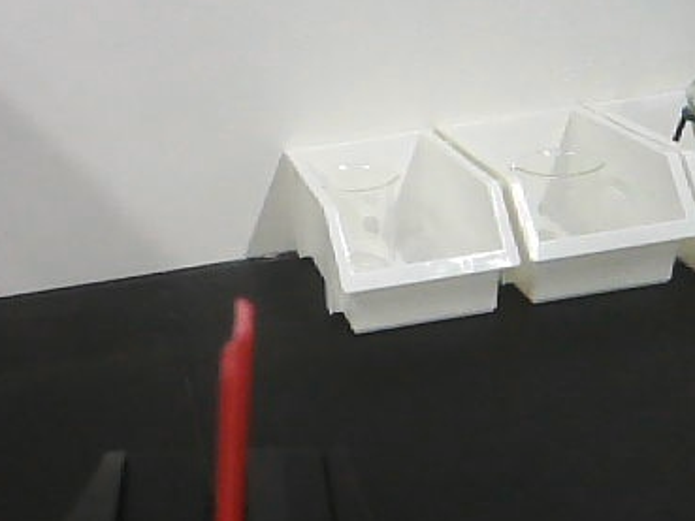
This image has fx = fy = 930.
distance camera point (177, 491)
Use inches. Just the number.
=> 4.2
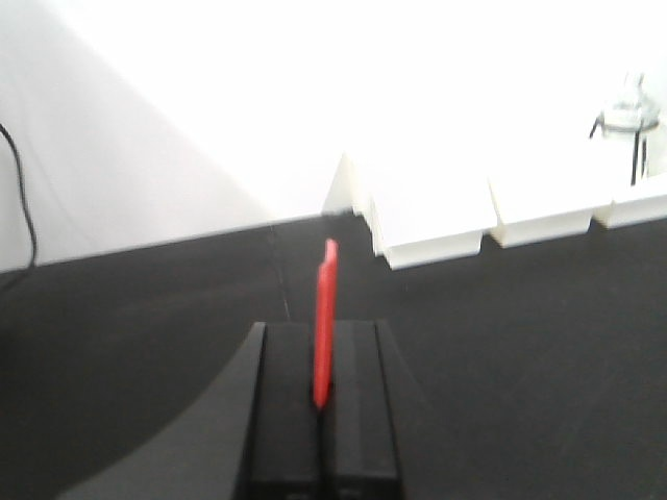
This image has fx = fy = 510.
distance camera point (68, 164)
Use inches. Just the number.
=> 30.7
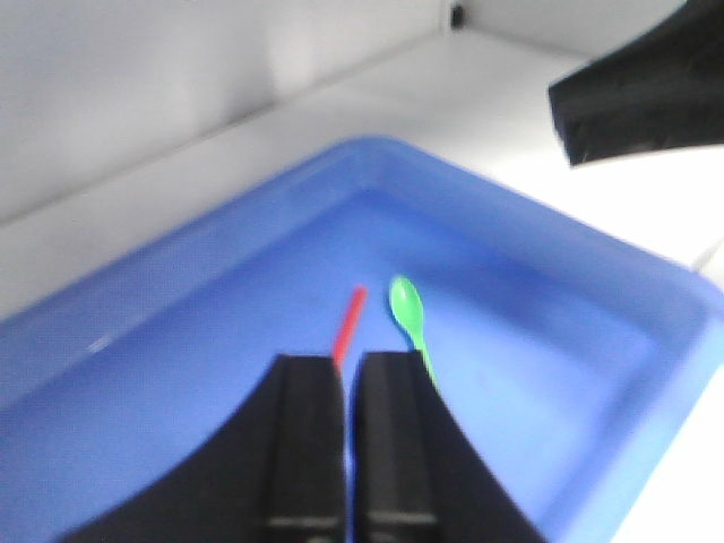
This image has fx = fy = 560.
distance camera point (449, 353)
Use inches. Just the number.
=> 11.2
